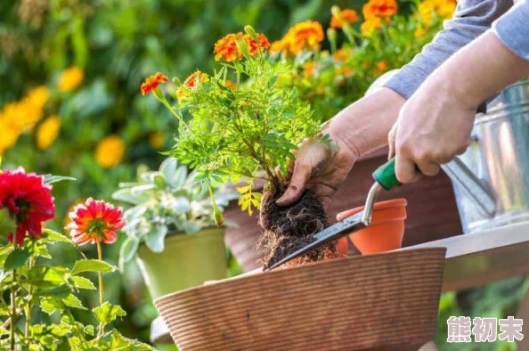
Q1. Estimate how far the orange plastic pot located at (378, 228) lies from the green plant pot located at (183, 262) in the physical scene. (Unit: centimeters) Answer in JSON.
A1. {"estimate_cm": 85.0}

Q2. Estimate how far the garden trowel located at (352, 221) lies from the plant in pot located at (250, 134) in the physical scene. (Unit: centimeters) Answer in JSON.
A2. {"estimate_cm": 21.0}

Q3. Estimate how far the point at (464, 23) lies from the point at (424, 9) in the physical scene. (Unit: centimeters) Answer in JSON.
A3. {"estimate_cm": 67.2}

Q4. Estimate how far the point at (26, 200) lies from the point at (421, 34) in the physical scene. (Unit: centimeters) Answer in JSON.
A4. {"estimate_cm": 118.5}

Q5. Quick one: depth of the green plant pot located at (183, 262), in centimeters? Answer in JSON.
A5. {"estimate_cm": 328.7}

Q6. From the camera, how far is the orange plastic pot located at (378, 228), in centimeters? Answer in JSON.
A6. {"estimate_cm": 250.5}

